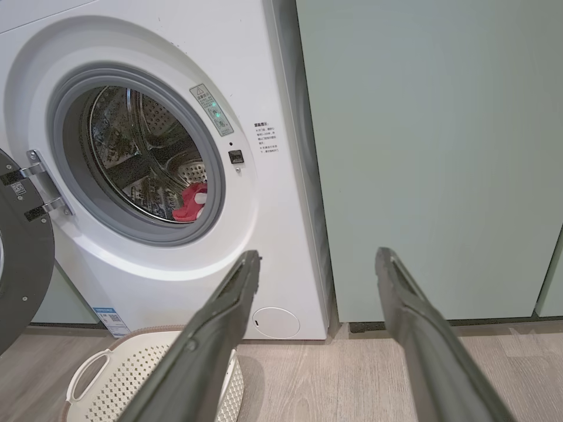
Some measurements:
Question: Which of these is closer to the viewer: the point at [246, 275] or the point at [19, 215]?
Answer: point at [246, 275]

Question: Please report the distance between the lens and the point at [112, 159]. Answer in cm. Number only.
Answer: 78.7

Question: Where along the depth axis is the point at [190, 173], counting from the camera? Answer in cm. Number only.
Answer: 91.3

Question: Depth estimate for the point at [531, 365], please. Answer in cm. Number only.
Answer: 52.7

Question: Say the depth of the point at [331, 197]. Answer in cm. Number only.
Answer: 48.5

